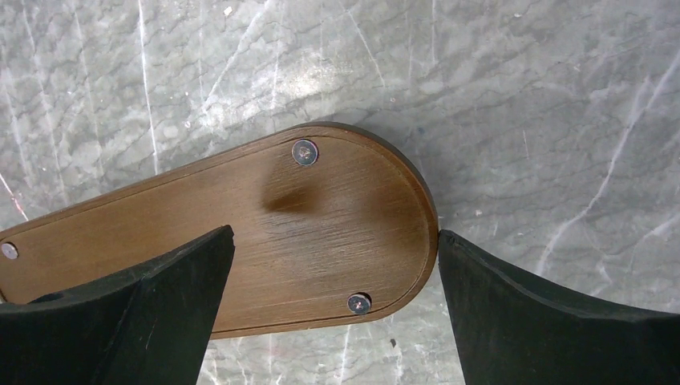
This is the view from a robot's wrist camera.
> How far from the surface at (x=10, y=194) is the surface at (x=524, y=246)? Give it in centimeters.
About 33.6 cm
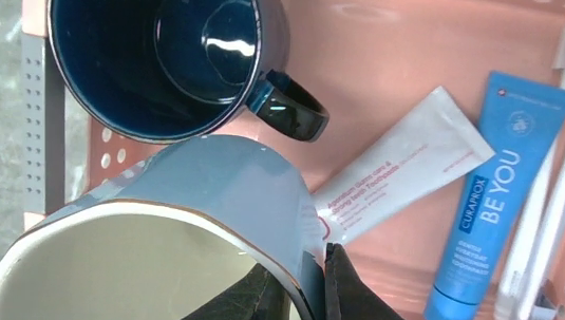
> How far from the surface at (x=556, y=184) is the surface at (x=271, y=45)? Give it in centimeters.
About 17.3 cm
